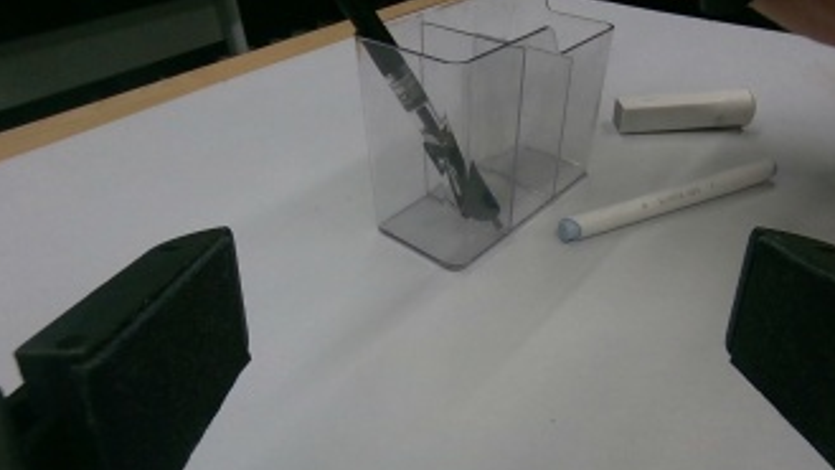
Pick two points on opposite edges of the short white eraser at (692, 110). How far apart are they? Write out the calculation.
Physical span ≈ 9.2 cm
Endpoints: (615, 116), (754, 107)
Span in pixels = √((754 − 615)² + (116 − 107)²) = 139 px
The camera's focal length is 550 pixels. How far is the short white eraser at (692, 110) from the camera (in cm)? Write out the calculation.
Depth = focal length × physical span / span in pixels = 550 × 9.2 / 139 = 36.4 cm
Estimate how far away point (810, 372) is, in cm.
7.5
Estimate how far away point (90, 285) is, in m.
0.27
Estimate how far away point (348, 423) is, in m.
0.21
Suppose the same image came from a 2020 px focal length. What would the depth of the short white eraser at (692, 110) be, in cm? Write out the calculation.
Depth = focal length × physical span / span in pixels = 2020 × 9.2 / 139 = 133.7 cm
